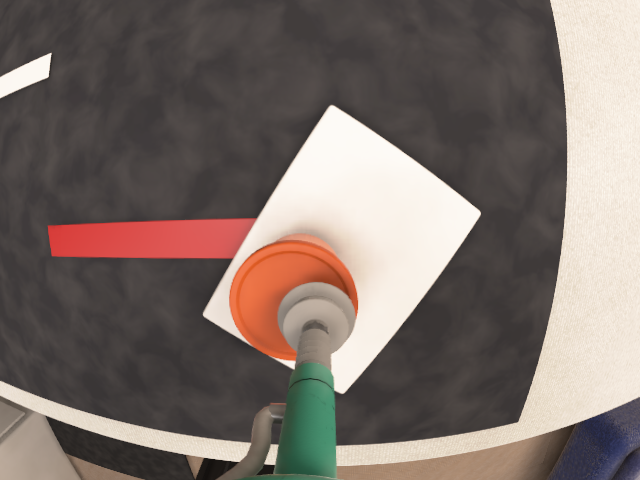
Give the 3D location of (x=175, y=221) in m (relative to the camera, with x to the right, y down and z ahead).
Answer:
(-0.130, -0.017, 0.276)

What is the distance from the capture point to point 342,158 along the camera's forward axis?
25.7cm

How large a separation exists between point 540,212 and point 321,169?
21.7cm

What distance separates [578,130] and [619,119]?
0.081 meters

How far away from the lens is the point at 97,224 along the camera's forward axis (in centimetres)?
27.8

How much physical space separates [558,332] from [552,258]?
0.328 feet

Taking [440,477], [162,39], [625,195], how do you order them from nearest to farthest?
[162,39], [625,195], [440,477]

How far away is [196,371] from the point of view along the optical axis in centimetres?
31.0

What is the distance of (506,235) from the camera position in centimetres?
27.7

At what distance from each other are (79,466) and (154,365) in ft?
6.927

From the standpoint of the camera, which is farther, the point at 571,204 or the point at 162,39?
the point at 571,204

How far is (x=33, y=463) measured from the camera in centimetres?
101.2

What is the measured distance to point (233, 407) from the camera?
318 millimetres

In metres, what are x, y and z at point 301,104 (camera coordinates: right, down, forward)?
(-0.015, -0.113, 0.258)

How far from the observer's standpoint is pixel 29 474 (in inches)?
37.40

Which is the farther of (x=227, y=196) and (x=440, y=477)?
(x=440, y=477)

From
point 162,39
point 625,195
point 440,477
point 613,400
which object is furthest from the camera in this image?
point 440,477

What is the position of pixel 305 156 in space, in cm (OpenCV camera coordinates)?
(-1.2, -6.7, 25.7)

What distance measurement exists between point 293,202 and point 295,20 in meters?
0.162

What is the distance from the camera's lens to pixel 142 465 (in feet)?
4.107

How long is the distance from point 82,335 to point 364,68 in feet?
1.351

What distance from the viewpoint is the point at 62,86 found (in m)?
0.251

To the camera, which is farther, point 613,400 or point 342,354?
point 613,400
